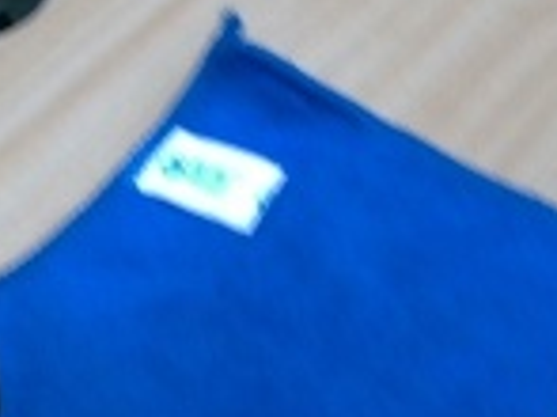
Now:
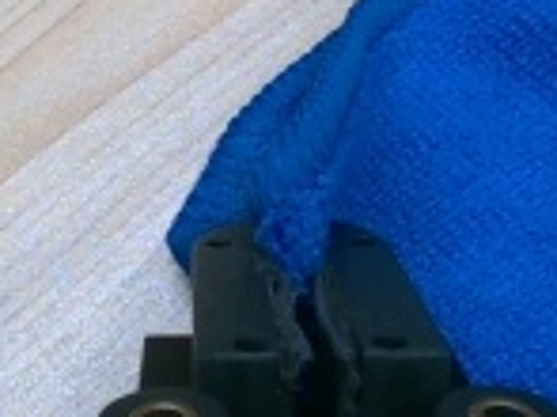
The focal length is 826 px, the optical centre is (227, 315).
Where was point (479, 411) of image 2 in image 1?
on the gripper
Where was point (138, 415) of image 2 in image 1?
on the gripper
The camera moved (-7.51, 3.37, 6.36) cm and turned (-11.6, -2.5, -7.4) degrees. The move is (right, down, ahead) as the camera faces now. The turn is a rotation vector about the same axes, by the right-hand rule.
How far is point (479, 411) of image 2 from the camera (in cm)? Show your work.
Same point in image 1: it moves with the camera, so can't triangulate
Estimated depth ≈ 7.3 cm
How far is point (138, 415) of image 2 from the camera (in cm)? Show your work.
Same point in image 1: it moves with the camera, so can't triangulate
Estimated depth ≈ 7.4 cm
